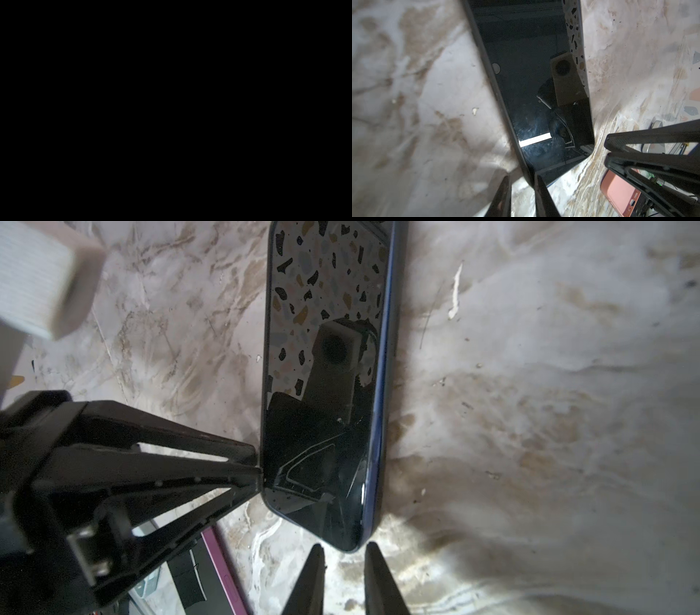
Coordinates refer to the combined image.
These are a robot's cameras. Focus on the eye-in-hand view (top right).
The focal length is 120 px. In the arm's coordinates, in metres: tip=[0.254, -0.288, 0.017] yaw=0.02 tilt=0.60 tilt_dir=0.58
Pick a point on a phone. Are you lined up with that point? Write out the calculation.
Phone: pixel (531, 75)
Where the gripper would land if lowered vertically: (517, 178)
Offset right in the picture ≈ 0.008 m
Offset up in the picture ≈ 0.076 m
Picture right, in the arm's axes = (cos(yaw), sin(yaw)) = (cos(0.02), sin(0.02)) = (1.000, 0.020)
Picture up, in the arm's axes = (-sin(yaw), cos(yaw)) = (-0.020, 1.000)
Move = offset right · picture right + offset up · picture up = 0.008 · (1.000, 0.020) + 0.076 · (-0.020, 1.000) = (0.006, 0.076) m
New position = tip + move = (0.254, -0.288) + (0.006, 0.076) = (0.260, -0.212) m
Length of the move = √(0.006² + 0.076²) = 0.076 m
Lined up (within 0.02 m)? 0.076 ≥ 0.02, so no
